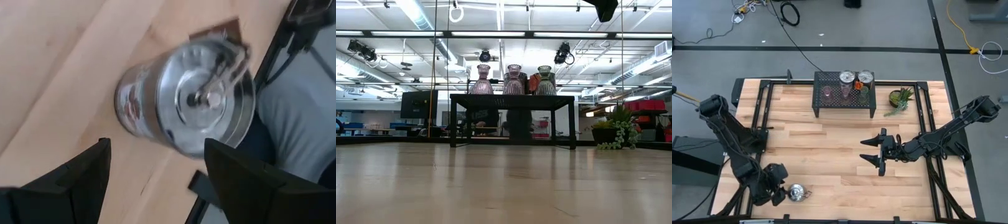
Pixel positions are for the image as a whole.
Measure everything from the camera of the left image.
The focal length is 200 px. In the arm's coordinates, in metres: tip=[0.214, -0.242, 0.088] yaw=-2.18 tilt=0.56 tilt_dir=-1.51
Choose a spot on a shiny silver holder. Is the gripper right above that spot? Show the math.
Shiny silver holder: at (190, 99)
Where the gripper would land: (108, 132)
Offset right in the image ≈ 0.022 m
Offset up in the image ≈ 0.028 m
Image right, in the arm's axes = (cos(yaw), sin(yaw)) = (cos(-2.18), sin(-2.18)) = (-0.572, -0.820)
Image up, in the arm's axes = (-sin(yaw), cos(yaw)) = (0.820, -0.572)
Move = offset right * image right + offset up * image up = 0.022 * (-0.572, -0.820) + 0.028 * (0.820, -0.572) = (0.010, -0.034) m
Goal = tip + move = (0.214, -0.242) + (0.010, -0.034) = (0.224, -0.276) m
Distance to move = sqrt(0.010^2 + (-0.034)^2) = 0.035 m
Lined up (within 0.02 m)? 0.035 >= 0.02, so no
